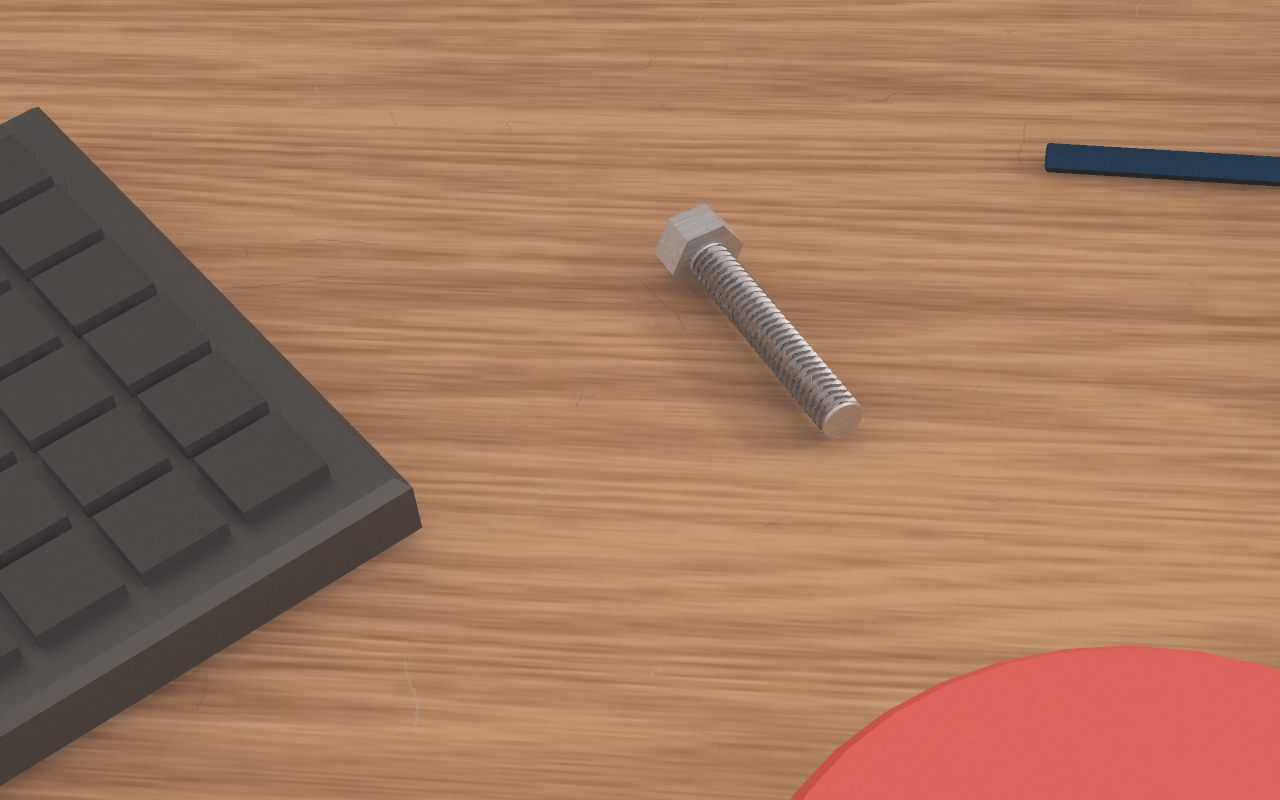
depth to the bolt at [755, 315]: 471 millimeters
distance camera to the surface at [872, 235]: 496 millimeters
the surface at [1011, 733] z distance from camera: 292 millimeters
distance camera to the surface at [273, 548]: 439 millimeters
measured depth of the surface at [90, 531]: 445 millimeters
